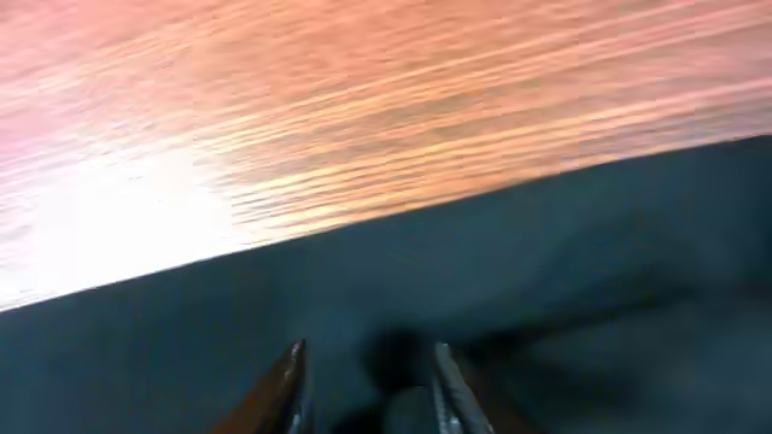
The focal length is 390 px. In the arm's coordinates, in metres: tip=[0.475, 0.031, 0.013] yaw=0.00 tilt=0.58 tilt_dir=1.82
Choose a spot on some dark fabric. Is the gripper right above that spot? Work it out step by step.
Dark fabric: pixel (135, 357)
Going straight down, the gripper lands at: (393, 342)
Error right in the picture ≈ -0.088 m
Error up in the picture ≈ -0.010 m
Picture right, in the arm's axes = (cos(yaw), sin(yaw)) = (cos(0.00), sin(0.00)) = (1.000, 0.000)
Picture up, in the arm's axes = (-sin(yaw), cos(yaw)) = (0.000, 1.000)
Move = error right × picture right + error up × picture up = -0.088 × (1.000, 0.000) + (-0.010) × (0.000, 1.000) = (-0.088, -0.010) m
Target = tip + move = (0.475, 0.031) + (-0.088, -0.010) = (0.387, 0.021) m
Length of the move = √((-0.088)² + (-0.010)²) = 0.089 m
Lined up (within 0.02 m)? 0.089 ≥ 0.02, so no
